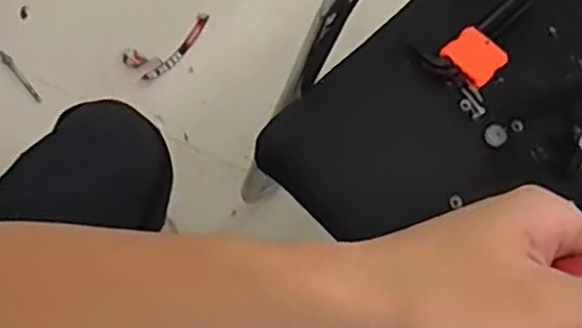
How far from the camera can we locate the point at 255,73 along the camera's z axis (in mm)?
1144

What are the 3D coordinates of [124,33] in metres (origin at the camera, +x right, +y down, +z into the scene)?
(-0.293, -0.230, 1.168)

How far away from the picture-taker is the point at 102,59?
1151 mm

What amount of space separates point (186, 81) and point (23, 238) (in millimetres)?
885

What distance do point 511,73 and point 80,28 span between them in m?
0.78

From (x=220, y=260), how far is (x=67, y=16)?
1.03m

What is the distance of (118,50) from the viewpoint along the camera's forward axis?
3.810 ft

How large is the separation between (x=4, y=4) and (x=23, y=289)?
100.9 centimetres

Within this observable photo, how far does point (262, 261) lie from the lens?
0.842 feet

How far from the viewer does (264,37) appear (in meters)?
1.15

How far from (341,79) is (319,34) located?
0.268 feet

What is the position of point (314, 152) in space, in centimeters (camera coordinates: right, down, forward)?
(2.5, -1.2, 67.5)

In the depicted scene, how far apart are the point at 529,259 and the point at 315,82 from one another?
459 millimetres

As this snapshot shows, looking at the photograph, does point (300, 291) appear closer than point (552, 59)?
Yes

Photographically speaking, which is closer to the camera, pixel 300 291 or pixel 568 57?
pixel 300 291

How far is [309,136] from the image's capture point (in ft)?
2.21

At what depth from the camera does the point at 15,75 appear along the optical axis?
112.2 cm

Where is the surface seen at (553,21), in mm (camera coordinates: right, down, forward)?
(288, -157, 721)

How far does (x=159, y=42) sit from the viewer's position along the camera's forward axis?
1.16 meters

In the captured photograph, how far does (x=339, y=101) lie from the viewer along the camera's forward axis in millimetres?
682
